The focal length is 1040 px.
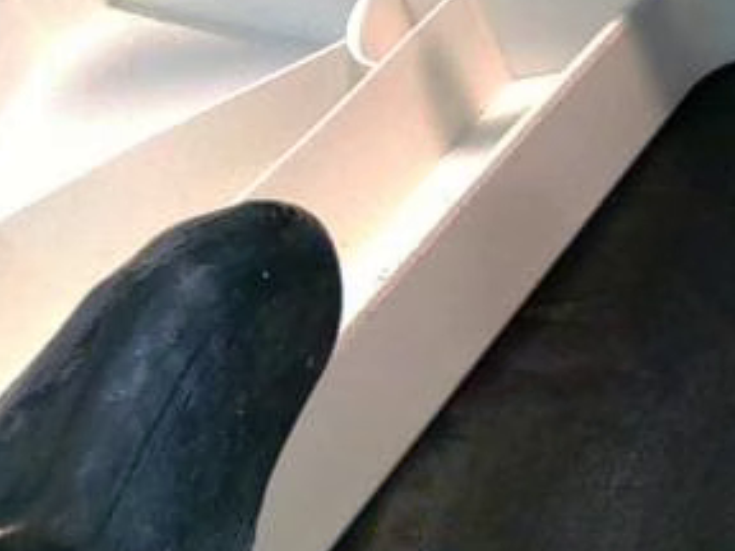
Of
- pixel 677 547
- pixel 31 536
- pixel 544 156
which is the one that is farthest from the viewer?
pixel 544 156

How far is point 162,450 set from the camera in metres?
0.071

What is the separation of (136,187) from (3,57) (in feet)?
0.479

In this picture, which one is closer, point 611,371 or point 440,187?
point 611,371

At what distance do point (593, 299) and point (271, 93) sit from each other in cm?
9.8

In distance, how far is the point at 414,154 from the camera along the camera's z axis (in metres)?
0.241

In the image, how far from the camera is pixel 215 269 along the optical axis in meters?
0.083

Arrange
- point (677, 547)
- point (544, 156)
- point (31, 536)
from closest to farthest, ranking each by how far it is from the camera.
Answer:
point (31, 536), point (677, 547), point (544, 156)

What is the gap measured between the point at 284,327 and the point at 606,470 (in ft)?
0.345

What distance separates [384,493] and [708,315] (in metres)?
0.069

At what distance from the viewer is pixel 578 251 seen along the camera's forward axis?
0.701 feet

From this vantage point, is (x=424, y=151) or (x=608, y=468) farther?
(x=424, y=151)

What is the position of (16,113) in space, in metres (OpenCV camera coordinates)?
(-0.111, -0.053, 0.347)

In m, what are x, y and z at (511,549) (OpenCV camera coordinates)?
(0.025, 0.046, 0.176)

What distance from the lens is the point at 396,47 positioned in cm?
23.5

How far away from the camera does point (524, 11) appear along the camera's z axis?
241mm

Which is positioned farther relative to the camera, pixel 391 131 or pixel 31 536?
pixel 391 131

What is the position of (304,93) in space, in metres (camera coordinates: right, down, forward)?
(-0.015, -0.045, 0.255)

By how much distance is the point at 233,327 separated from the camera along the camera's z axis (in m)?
0.081

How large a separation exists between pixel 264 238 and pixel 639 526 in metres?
0.104

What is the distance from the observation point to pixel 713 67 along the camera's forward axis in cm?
23.0

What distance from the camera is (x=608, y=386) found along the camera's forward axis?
0.188 meters

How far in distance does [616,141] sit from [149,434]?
16.7 cm
